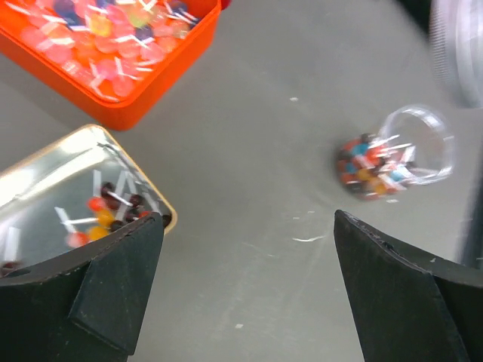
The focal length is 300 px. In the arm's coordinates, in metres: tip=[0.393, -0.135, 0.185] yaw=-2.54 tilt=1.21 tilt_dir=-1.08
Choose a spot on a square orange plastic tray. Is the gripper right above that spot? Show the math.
Square orange plastic tray: pixel (119, 116)
Spot straight below the gripper: (205, 250)
Gap right in the picture ≈ -0.094 m
Gap up in the picture ≈ 0.120 m
Picture right, in the arm's axes = (cos(yaw), sin(yaw)) = (cos(-2.54), sin(-2.54)) = (-0.824, -0.566)
Picture up, in the arm's axes = (-sin(yaw), cos(yaw)) = (0.566, -0.824)
Move = gap right × picture right + gap up × picture up = -0.094 × (-0.824, -0.566) + 0.120 × (0.566, -0.824) = (0.145, -0.046) m
Target = tip + move = (0.393, -0.135) + (0.145, -0.046) = (0.538, -0.181) m
Distance to move = √(0.145² + (-0.046)²) = 0.152 m
Lined up (within 0.02 m)? 0.152 ≥ 0.02, so no
